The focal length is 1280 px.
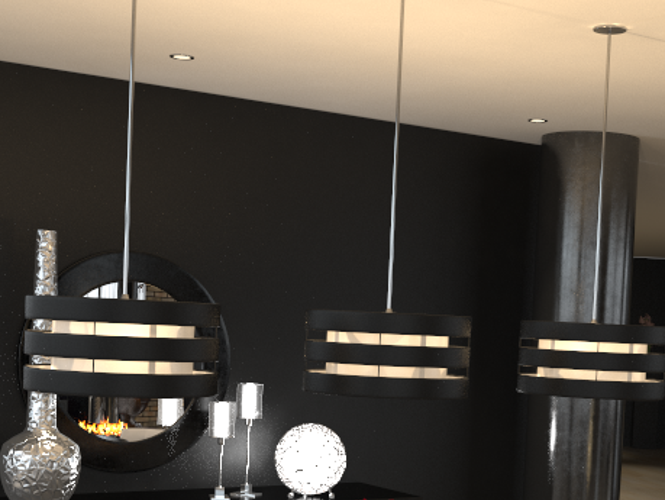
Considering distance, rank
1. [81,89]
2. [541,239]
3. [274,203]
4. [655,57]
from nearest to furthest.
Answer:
[655,57] < [81,89] < [274,203] < [541,239]

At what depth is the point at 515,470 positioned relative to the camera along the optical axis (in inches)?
295

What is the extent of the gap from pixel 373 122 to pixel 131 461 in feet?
7.33

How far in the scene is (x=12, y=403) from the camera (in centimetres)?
594

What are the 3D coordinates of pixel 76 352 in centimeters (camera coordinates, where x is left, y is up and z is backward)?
(67, -27, -342)

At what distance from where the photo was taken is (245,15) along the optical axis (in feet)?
15.8

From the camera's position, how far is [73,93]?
6.15 meters

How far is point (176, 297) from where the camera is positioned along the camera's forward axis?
6.36 m

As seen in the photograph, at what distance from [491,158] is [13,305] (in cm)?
289

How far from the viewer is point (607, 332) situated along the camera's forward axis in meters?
4.33

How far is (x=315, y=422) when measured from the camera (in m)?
6.78

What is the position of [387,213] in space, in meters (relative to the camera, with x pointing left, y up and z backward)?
(-0.30, 0.19, -7.05)

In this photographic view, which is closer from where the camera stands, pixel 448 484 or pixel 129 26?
pixel 129 26

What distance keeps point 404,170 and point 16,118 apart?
84.1 inches

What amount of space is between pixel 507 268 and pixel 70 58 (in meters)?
2.87

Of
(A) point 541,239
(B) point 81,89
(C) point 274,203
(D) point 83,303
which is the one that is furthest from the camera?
(A) point 541,239

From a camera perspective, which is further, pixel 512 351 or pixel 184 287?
pixel 512 351

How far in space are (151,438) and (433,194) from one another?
2.13 metres

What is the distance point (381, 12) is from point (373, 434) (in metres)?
2.96

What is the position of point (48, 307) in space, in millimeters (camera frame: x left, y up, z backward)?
(753, -158, -3467)

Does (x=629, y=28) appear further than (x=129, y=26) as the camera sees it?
No

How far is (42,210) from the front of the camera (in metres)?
6.05

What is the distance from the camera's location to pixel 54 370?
3.44 m
